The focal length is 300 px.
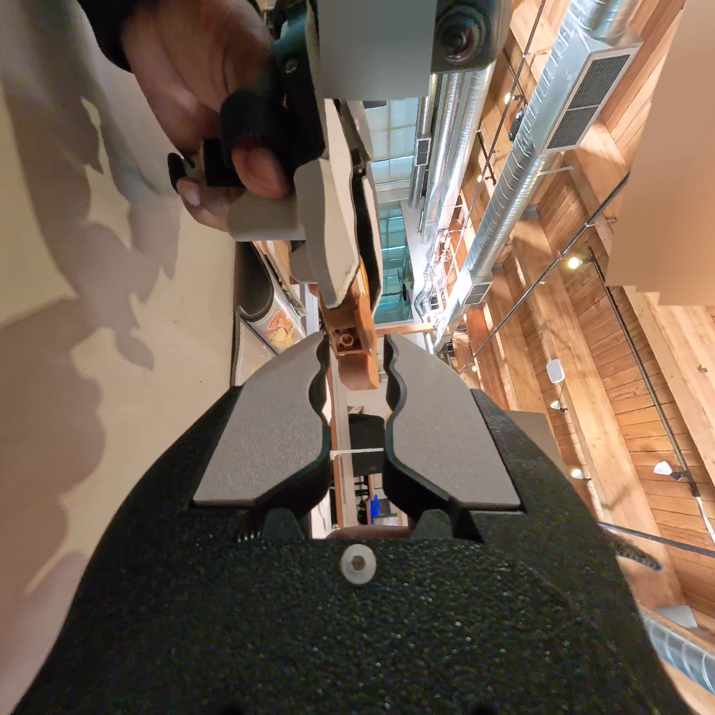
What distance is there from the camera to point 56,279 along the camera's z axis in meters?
0.125

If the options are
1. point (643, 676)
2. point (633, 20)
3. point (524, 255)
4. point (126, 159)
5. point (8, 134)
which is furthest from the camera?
point (524, 255)

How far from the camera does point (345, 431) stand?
2216 millimetres

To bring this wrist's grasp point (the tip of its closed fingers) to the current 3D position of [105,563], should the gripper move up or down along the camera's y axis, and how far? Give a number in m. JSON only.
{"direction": "down", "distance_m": 0.046}

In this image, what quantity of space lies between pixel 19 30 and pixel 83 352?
13.3 centimetres

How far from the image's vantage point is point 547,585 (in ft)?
0.157

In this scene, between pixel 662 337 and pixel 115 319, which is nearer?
pixel 115 319

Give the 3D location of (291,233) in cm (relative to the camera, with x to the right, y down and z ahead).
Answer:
(-2.8, -5.3, 12.9)

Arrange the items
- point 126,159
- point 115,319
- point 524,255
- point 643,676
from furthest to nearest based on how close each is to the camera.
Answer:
point 524,255 → point 126,159 → point 115,319 → point 643,676

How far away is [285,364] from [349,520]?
2.053 m

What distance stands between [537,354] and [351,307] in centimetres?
513.6

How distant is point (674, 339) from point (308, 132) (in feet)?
10.047

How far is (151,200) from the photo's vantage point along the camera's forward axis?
7.50 inches

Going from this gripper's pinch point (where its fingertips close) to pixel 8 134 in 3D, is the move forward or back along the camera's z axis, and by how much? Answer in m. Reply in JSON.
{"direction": "back", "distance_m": 0.030}

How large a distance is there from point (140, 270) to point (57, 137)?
0.063m

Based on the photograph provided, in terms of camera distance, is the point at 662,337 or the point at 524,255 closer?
the point at 662,337

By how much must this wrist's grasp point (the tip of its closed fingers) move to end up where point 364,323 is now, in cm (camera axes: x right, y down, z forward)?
(0.3, -0.5, -1.1)

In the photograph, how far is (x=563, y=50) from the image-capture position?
6.954 ft

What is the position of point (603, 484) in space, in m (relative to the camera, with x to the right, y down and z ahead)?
(2.441, 1.256, 2.972)

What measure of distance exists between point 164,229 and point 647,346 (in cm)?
375.3

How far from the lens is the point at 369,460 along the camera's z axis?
2.808 metres

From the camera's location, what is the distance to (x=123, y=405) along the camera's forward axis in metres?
0.150

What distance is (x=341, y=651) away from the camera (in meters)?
0.041

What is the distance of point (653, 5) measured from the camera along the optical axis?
2.305 meters

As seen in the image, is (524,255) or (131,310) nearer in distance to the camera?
(131,310)

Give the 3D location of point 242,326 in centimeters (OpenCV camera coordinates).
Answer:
(-11.1, -3.0, 29.2)

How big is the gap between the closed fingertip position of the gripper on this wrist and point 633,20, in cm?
424.9
